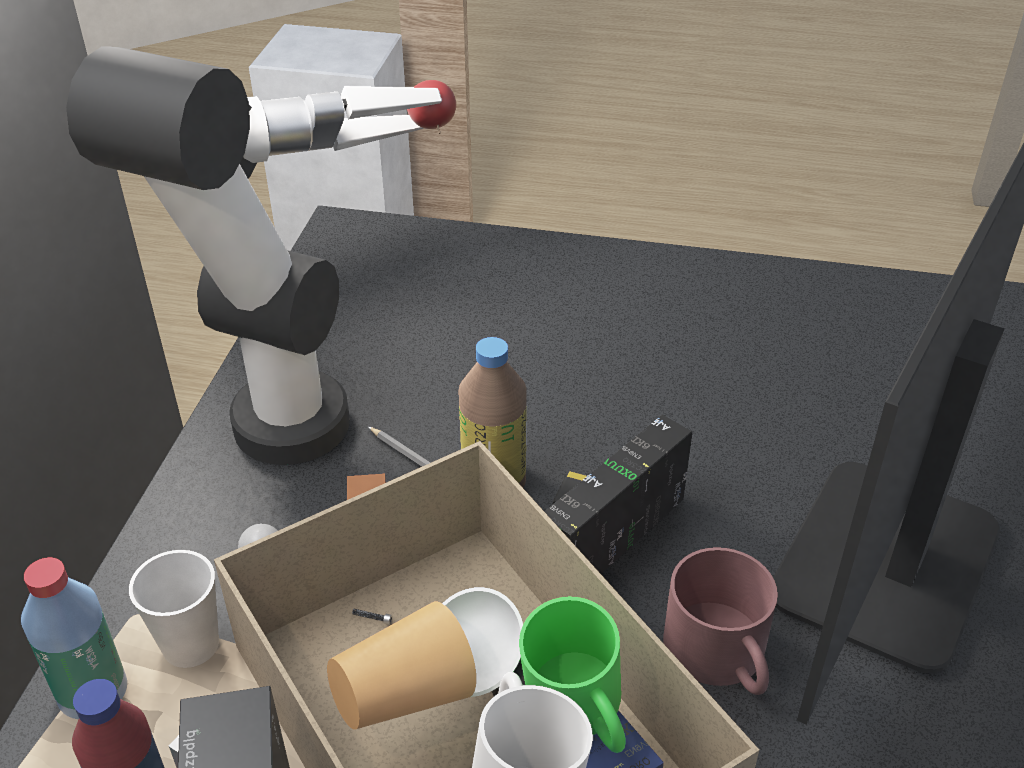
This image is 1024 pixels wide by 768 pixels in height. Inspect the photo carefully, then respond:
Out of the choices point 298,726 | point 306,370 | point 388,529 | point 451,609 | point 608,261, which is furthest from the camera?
point 608,261

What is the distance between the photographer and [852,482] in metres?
1.191

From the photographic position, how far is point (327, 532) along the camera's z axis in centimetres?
102.3

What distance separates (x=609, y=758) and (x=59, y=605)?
444 mm

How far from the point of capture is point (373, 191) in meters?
2.473

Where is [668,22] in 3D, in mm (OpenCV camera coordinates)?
(515, -1191, 3845)

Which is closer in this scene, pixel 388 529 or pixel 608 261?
pixel 388 529

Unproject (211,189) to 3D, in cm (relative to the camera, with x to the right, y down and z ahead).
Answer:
(-24.7, -16.0, 96.0)

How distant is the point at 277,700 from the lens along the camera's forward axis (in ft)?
3.125

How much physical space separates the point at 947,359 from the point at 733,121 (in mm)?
2584

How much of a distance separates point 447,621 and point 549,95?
2.771m

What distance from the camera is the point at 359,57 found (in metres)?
2.361

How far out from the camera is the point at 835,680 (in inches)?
40.29

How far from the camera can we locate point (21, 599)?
1551 mm

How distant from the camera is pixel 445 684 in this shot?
885 mm

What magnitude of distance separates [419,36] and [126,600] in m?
1.722

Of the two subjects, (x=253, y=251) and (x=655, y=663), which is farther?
(x=253, y=251)
